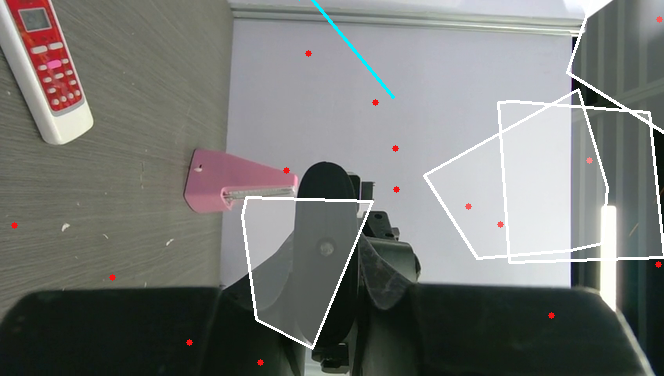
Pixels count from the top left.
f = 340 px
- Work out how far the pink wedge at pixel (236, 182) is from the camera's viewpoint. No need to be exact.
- approximately 0.63 metres
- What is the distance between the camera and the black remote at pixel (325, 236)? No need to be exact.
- approximately 0.08 metres
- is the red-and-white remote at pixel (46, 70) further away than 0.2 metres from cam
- yes
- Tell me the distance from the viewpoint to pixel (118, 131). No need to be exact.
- approximately 0.41 metres
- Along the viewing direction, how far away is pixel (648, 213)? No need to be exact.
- approximately 1.94 metres
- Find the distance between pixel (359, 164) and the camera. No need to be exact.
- approximately 0.89 metres
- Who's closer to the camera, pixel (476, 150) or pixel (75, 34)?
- pixel (75, 34)
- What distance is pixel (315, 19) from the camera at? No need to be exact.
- approximately 0.89 metres
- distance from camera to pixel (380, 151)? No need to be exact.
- approximately 0.89 metres
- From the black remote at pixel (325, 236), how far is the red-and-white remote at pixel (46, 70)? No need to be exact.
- approximately 0.34 metres
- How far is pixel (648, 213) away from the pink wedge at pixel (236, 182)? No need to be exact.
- approximately 2.41 metres
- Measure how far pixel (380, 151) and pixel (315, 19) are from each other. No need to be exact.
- approximately 0.39 metres
